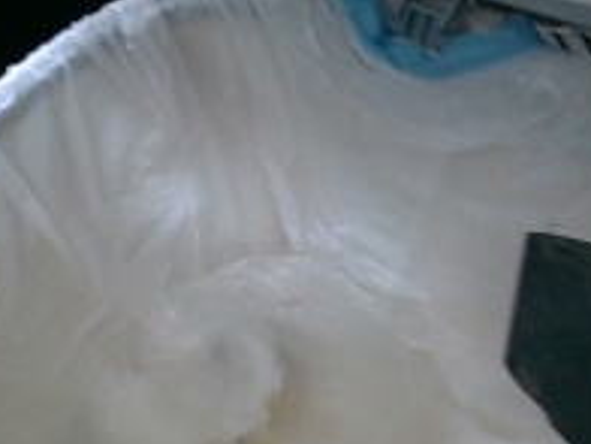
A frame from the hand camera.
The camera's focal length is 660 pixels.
<question>Let me know the depth of the bin at (x=248, y=306). Measure in inches. Leave out the unit.</question>
<answer>11.7</answer>
<question>Please report the distance between the lens and the blue clip at (x=429, y=34). Measure in inches. Leave out the unit.</question>
<answer>8.0</answer>
<question>I'm trying to tell which is farther from the camera, the surface at (x=58, y=64) or the surface at (x=330, y=360).</question>
<answer>surface at (x=330, y=360)</answer>
